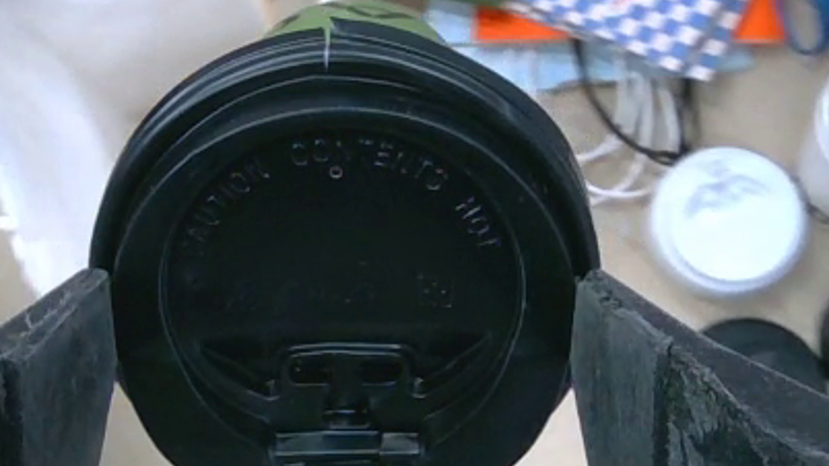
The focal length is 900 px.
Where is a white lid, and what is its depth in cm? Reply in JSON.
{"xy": [728, 209], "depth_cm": 54.3}
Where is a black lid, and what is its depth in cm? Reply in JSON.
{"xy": [347, 246], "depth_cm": 14.2}
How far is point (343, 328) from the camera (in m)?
0.15
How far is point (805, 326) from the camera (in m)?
0.56
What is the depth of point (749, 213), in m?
0.54
